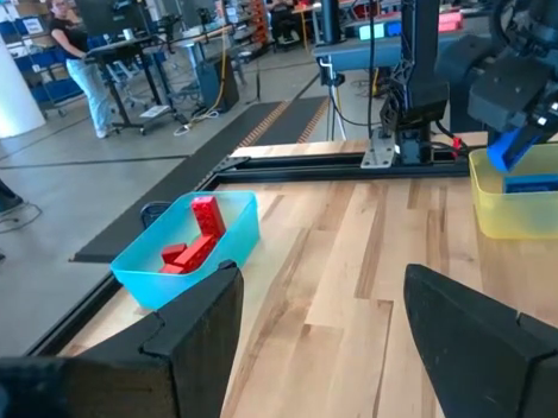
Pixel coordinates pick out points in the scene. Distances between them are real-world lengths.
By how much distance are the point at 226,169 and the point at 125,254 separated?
0.340 m

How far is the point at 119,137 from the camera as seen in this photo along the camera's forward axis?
4134 mm

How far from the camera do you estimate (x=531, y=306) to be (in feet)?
1.175

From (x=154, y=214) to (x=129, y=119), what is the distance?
3.918m

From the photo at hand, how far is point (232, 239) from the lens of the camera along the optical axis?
1.591 feet

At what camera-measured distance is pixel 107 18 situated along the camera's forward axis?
11.766ft

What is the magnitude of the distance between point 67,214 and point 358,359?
9.546ft

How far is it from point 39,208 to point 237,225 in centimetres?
306.8

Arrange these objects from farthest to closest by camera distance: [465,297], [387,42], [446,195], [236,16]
1. [236,16]
2. [387,42]
3. [446,195]
4. [465,297]

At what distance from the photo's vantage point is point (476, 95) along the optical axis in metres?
0.325

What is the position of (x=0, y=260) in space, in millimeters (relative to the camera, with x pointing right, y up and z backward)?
(-1718, -320, -2406)

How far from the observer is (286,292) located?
0.450m

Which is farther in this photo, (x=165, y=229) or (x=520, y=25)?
(x=165, y=229)

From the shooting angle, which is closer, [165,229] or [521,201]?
[521,201]

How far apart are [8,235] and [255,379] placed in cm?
297.4

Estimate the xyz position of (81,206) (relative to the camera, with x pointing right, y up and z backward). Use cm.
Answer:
(-144.5, 2.1, -285.6)

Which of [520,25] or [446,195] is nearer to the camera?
[520,25]

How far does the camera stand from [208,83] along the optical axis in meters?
3.959

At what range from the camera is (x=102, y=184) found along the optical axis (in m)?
3.136

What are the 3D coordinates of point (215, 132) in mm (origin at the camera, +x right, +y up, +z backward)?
(-581, 710, -3601)

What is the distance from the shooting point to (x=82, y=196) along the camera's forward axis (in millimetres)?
3003

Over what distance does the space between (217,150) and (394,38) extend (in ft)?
7.702

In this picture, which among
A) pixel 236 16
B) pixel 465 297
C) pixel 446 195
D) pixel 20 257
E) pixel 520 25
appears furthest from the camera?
pixel 236 16
